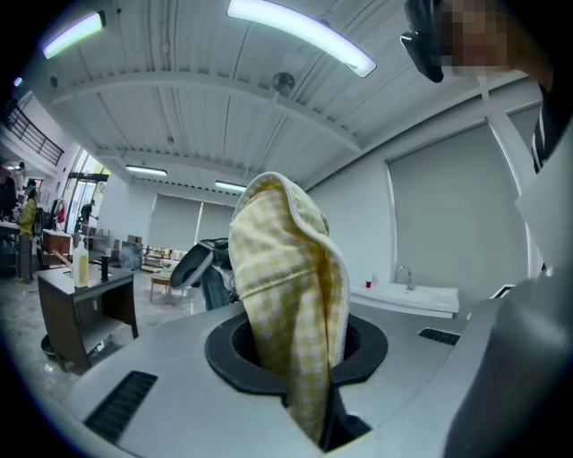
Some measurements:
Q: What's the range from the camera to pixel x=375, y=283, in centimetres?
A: 141.3 centimetres
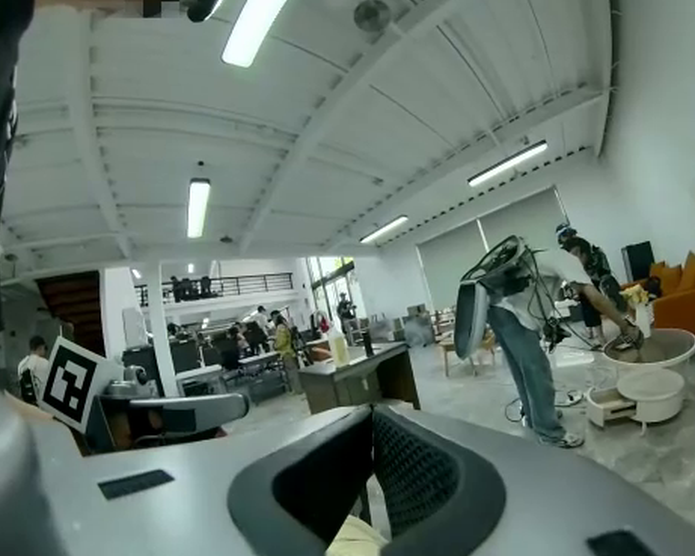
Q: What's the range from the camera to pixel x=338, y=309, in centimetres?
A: 461.8 centimetres
